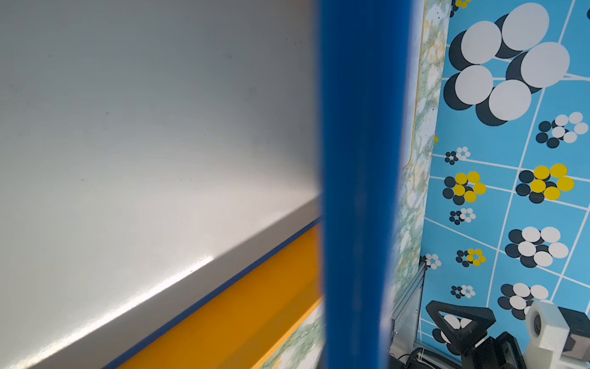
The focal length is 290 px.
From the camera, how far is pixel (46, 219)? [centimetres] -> 15.1 centimetres
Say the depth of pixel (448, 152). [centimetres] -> 64.9 centimetres
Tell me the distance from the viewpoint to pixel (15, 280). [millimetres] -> 148 millimetres
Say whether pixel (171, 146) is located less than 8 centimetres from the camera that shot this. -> Nope
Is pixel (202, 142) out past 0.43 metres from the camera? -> Nope
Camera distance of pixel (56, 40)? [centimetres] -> 14.2 centimetres
